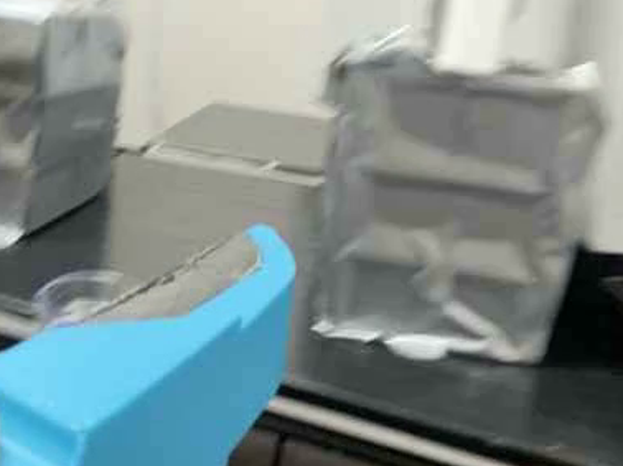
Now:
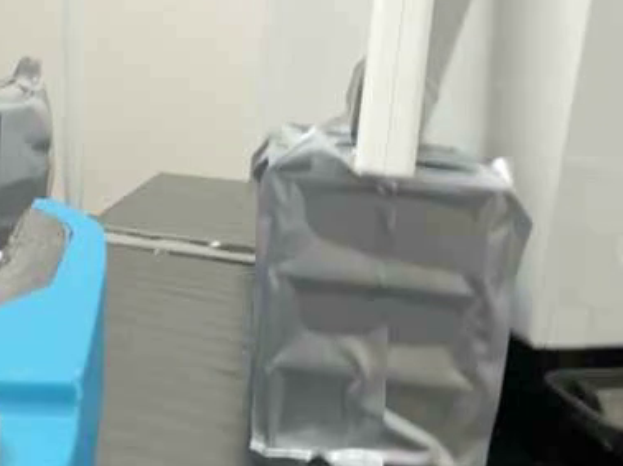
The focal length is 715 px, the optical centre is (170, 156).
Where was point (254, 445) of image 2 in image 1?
[318, 326]
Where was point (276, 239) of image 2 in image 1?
[352, 136]
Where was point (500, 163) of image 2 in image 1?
[581, 68]
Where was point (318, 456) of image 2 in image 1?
[377, 339]
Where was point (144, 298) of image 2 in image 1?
[209, 204]
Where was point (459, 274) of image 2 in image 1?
[532, 172]
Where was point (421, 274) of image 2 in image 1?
[494, 172]
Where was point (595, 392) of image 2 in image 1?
out of view
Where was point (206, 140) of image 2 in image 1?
[258, 77]
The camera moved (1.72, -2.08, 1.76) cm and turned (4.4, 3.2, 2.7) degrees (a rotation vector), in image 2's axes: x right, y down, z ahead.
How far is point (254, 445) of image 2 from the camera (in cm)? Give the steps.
Same point in image 1: (318, 326)
Lens distortion: small
With the camera's turn undone = (318, 326) rotated by (-4.4, -3.2, -2.7) degrees = (289, 377)
Shift in y = 377 - 445 = -68 px
Pixels from centre = 377 - 156 = 221 px
Depth = (focal length × move down - pixels from centre × move ahead) / shift = (715 × (-2.08) - 221 × 1.76) / (-68) = (-1487.2 - 388.96) / (-68) = -1876.16 / (-68) = 27.6 cm
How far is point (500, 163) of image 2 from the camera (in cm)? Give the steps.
Same point in image 1: (581, 68)
Lens distortion: too large to triangulate
Depth ≈ 25.5 cm
